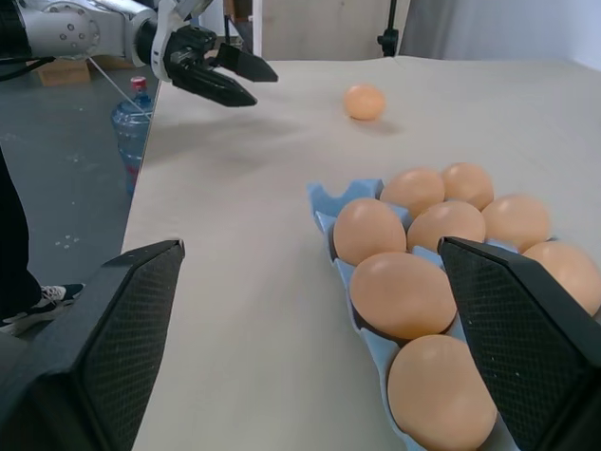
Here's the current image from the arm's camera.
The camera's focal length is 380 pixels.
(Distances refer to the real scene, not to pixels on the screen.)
Can you measure the spot at <289, 235> to the spot at <482, 365>?
19.5 centimetres
Can you tell how far the spot at <215, 136> is from the camera?
39.3 centimetres
Say the depth of the spot at <403, 390>.
14.6 centimetres
The spot at <120, 327> — depth?
6.5 centimetres
what depth is the spot at <164, 272> at
8.8 centimetres
Distance of the spot at <535, 238> from the lens?
22.3 centimetres
What's the straight distance from the spot at <535, 238> over to the spot at <403, 390>?
13.8 centimetres
